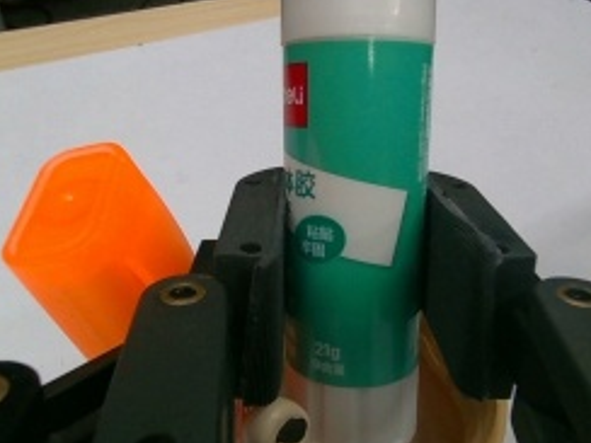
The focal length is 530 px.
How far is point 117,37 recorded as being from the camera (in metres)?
0.406

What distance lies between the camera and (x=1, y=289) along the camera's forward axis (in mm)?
215

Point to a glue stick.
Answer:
[359, 163]

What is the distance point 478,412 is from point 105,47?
38.2 cm

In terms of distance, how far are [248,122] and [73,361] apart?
0.537 ft

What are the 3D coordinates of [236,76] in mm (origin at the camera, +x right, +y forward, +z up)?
(-38, 339, 94)

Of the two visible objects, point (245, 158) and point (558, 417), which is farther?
point (245, 158)

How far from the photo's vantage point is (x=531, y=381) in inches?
2.91

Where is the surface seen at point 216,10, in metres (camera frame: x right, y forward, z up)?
(-0.067, 0.449, 0.181)

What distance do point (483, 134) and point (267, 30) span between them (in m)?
0.178

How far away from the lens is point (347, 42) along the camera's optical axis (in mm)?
88

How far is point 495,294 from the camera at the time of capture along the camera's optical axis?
0.252 ft

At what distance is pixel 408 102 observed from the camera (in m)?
0.091

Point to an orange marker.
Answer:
(93,243)

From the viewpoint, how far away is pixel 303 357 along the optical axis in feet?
0.334

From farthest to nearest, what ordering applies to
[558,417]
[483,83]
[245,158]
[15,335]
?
[483,83] → [245,158] → [15,335] → [558,417]

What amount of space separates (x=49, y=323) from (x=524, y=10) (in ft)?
1.429

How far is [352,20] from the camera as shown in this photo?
87mm
